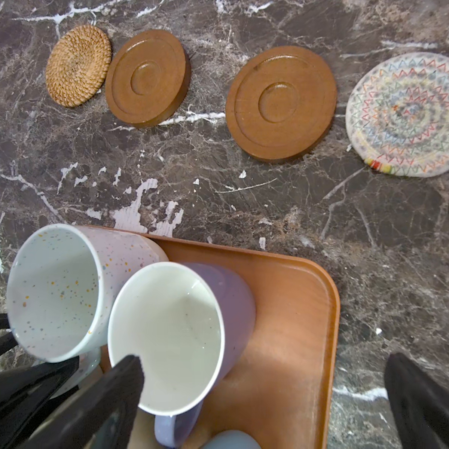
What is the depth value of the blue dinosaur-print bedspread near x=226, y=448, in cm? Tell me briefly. I don't see any blue dinosaur-print bedspread in this image.
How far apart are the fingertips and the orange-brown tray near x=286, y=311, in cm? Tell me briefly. About 13.6 cm.
